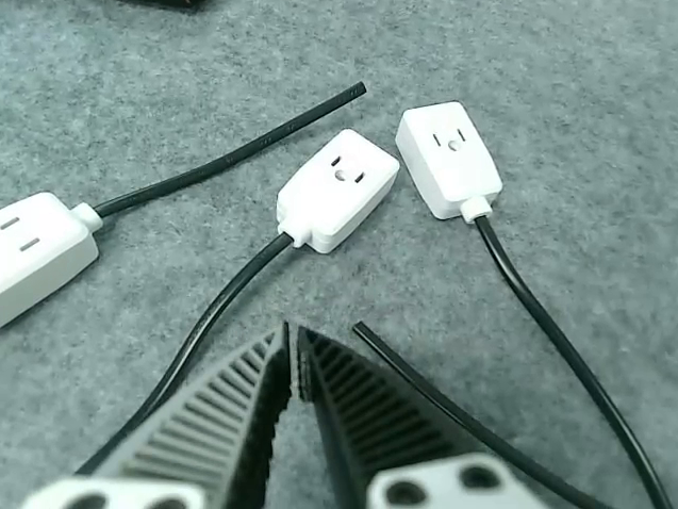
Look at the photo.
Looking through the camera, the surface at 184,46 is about 9.3 in away.
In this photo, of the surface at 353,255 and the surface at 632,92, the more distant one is the surface at 632,92.
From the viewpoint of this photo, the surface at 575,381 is 7.1 in away.
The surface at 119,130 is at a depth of 8.2 in.
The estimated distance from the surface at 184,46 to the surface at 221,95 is 1.5 in.
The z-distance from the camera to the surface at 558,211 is 8.5 in.
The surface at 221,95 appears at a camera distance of 8.8 in.
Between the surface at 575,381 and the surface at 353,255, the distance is 3.8 in.
